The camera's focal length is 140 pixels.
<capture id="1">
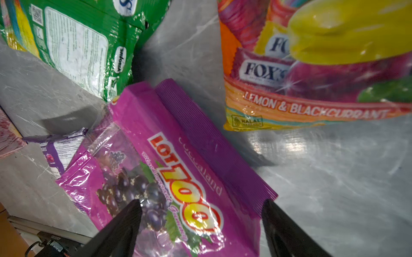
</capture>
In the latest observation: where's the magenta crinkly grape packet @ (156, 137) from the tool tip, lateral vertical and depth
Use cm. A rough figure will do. 3 to the left, 4 up, 2 forward
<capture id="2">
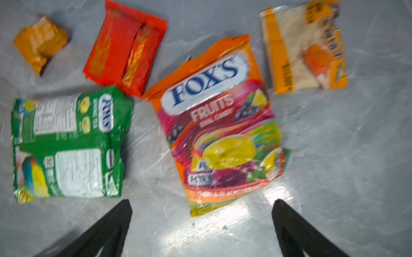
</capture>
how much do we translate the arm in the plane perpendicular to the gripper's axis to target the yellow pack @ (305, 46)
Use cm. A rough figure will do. 11 to the right, 9 up
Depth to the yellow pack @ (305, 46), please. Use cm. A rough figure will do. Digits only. 15
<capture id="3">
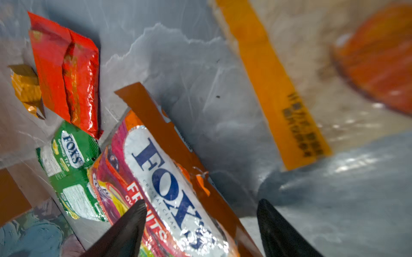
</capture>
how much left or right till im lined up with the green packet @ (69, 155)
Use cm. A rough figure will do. 16 to the left
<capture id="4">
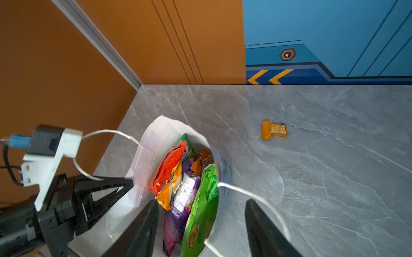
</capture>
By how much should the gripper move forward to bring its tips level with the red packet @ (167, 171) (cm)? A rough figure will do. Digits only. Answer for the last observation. 14
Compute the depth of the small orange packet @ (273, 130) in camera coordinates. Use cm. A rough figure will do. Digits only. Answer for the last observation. 47
